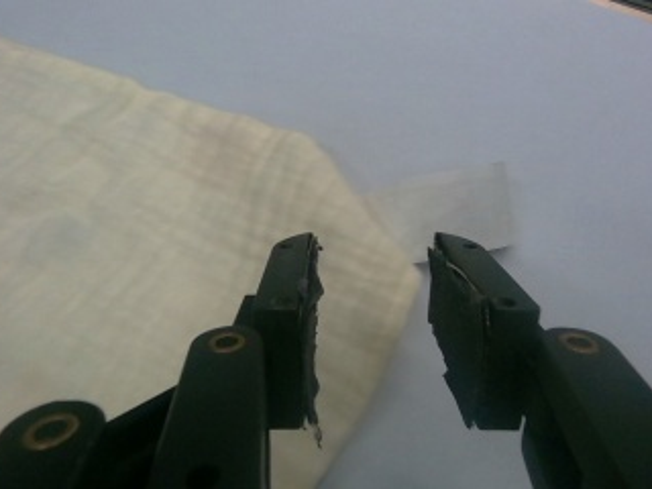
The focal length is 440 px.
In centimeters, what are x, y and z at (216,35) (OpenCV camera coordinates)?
(-5.4, -10.3, 22.0)

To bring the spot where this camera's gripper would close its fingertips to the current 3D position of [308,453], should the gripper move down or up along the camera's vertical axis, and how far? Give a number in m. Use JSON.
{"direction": "down", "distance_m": 0.057}

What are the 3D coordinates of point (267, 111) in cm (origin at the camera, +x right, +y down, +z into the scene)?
(-2.6, -5.9, 19.7)

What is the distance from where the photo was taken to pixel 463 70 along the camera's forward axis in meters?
0.206

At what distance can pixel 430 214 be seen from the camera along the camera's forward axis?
0.563 ft

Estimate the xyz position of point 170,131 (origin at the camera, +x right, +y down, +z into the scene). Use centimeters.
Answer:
(-6.7, -4.9, 19.2)

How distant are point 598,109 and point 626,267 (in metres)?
0.077

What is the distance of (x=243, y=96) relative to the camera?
0.201 metres

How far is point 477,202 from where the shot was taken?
0.571ft

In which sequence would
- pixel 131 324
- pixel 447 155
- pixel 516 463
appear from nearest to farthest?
pixel 516 463 < pixel 131 324 < pixel 447 155

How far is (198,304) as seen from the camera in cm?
15.7

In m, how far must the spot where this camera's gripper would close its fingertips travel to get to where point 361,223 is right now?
0.060

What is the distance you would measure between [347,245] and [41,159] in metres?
0.132

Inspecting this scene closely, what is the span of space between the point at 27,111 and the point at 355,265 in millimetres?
161

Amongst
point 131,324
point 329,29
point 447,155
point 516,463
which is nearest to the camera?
point 516,463

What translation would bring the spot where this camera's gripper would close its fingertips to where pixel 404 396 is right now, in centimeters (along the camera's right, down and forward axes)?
(1.4, 4.3, 3.0)

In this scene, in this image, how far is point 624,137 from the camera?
18.7 centimetres

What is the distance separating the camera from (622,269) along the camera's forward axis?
0.161 m

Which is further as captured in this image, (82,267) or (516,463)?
(82,267)

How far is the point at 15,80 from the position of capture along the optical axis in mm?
205

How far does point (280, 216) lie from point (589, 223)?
12.0 cm

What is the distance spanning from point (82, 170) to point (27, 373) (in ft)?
0.267

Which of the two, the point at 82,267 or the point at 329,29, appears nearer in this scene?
the point at 82,267

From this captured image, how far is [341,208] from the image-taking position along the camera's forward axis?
6.81 inches

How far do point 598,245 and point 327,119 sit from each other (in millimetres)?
120

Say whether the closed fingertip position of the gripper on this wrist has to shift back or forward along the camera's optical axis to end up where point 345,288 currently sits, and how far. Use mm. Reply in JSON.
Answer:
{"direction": "forward", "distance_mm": 47}
